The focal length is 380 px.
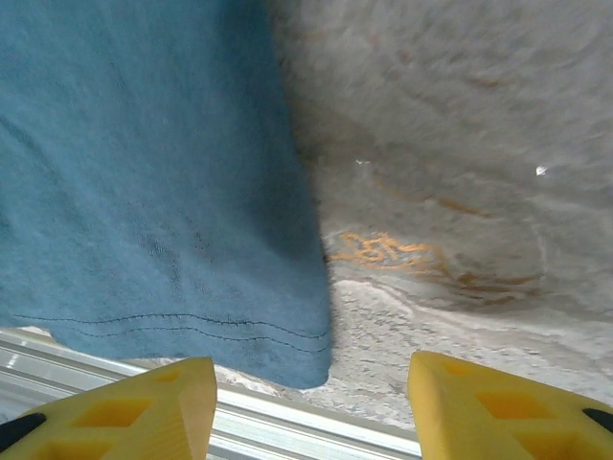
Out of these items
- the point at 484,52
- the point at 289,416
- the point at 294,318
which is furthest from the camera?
the point at 289,416

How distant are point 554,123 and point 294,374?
104mm

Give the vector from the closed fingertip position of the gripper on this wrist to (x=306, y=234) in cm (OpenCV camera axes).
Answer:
(-0.2, -3.4, 0.5)

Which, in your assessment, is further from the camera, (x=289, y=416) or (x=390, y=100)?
(x=289, y=416)

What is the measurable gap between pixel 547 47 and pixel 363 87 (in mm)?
33

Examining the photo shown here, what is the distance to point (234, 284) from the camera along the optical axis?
0.11 m

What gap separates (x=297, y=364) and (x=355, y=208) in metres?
0.06

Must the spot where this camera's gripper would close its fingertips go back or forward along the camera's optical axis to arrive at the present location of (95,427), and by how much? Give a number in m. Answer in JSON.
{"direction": "back", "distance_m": 0.032}

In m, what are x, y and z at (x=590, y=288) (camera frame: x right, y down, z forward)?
(0.068, 0.014, 0.089)

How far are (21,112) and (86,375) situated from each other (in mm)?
148

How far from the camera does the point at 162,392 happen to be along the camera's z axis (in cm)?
7.2

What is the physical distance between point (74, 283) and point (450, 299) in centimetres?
12.7

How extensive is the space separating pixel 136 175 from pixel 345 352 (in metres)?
0.09

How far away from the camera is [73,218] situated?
0.12 meters

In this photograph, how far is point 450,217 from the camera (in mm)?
88

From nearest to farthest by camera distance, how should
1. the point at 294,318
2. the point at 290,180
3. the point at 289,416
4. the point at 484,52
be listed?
1. the point at 484,52
2. the point at 290,180
3. the point at 294,318
4. the point at 289,416

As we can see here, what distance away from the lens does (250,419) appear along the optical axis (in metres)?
0.17

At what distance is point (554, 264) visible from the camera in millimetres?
88

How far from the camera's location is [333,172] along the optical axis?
90 millimetres

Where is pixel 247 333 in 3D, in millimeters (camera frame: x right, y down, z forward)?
(-20, 35, 125)

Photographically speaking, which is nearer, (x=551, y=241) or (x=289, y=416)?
(x=551, y=241)

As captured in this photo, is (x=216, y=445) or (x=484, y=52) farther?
(x=216, y=445)

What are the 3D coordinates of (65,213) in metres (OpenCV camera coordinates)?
(-0.077, -0.005, 0.118)

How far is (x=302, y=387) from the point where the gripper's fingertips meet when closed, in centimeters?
4.3

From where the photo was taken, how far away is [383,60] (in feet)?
0.24

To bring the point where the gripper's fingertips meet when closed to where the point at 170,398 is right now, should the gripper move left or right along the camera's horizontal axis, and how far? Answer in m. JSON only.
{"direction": "left", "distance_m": 0.027}

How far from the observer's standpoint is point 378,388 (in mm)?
134
